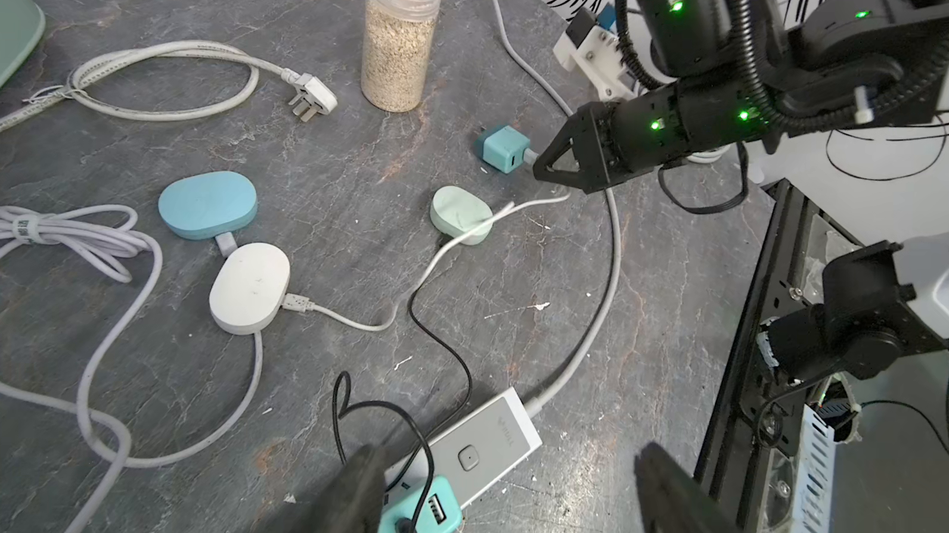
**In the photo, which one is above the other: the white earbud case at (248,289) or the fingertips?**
In the photo, the white earbud case at (248,289) is above the fingertips.

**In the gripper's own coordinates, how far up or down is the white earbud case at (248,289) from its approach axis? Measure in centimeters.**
The gripper's vertical error to the white earbud case at (248,289), expressed in its own frame, is 7.0 centimeters down.

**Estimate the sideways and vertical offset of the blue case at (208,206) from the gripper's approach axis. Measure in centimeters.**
The in-plane displacement from the gripper axis to the blue case at (208,206) amounts to 21.8 centimeters to the left and 3.0 centimeters down.

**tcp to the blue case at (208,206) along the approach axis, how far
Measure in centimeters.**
Estimated 20.5 centimeters.

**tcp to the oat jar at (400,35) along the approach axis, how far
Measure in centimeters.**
Estimated 33.0 centimeters.

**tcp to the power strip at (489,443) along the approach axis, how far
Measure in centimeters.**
Estimated 12.0 centimeters.

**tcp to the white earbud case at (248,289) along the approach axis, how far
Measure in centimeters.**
Estimated 16.3 centimeters.

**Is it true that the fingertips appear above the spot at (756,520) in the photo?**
Yes.

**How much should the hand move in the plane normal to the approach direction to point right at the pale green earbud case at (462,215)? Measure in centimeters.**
You'd move 4.1 centimeters to the left and 6.7 centimeters down.

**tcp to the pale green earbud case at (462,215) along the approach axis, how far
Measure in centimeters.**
Estimated 26.8 centimeters.

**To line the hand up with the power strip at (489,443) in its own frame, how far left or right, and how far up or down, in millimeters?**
Aligning the claw with the power strip at (489,443) in gripper coordinates takes 13 millimeters to the left and 159 millimeters down.

